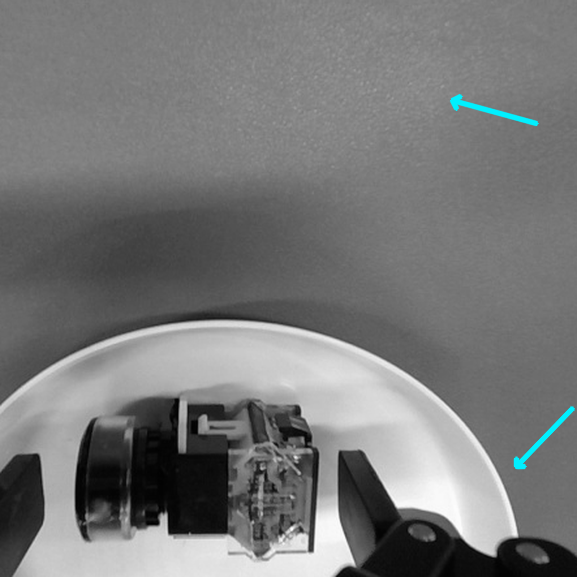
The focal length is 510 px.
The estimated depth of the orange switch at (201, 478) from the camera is 135 mm.
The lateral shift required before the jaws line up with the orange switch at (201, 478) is 5 mm right.
